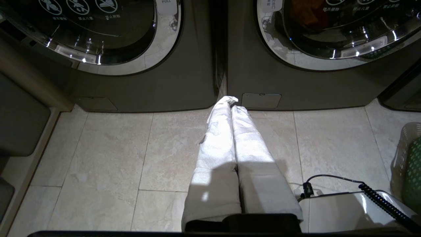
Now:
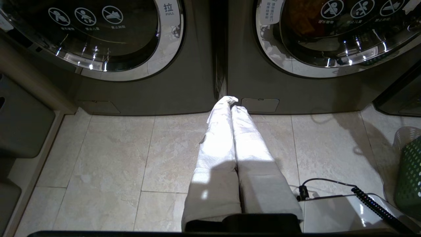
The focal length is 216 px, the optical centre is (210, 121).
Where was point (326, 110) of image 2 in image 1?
[330, 105]
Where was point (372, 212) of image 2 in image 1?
[382, 210]
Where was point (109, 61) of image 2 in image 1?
[103, 54]
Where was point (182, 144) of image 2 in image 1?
[181, 141]
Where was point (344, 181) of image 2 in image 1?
[350, 178]
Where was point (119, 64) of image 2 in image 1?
[113, 57]
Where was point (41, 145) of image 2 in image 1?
[35, 143]
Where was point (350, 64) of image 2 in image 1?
[357, 55]
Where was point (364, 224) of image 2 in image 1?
[372, 222]
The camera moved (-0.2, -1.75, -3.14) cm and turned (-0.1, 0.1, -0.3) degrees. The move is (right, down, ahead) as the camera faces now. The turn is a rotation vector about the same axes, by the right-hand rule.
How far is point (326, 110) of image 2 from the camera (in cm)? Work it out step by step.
In image 1: (330, 105)
Lens distortion: small
Corrected for the turn = (330, 105) rotated by (0.1, -0.1, 0.3) degrees = (330, 105)
Disparity in y = 105 − 110 = -5 px, too small to triangulate
Estimated depth ≈ 101.1 cm
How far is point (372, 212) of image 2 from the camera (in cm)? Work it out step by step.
In image 1: (382, 210)
Lens distortion: small
Corrected for the turn = (382, 210) rotated by (0.1, -0.1, 0.3) degrees = (381, 210)
Disparity in x = 381 − 372 = 9 px, too small to triangulate
Estimated depth ≈ 61.7 cm
